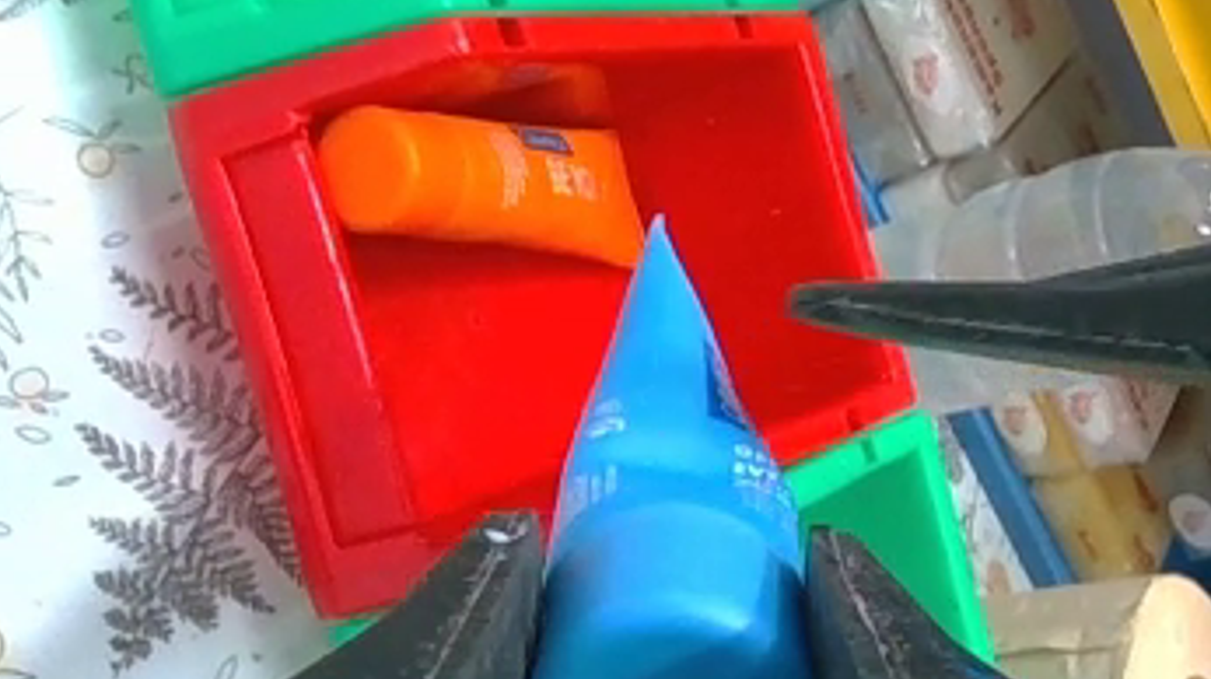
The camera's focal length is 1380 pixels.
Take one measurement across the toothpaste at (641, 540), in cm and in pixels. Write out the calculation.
Actual span ~ 2.7 cm
Endpoints: (551, 540), (803, 540)
Apparent span = 803 - 551 = 252 px
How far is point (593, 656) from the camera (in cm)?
10.4
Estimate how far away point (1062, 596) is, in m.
0.45
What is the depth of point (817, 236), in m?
0.40
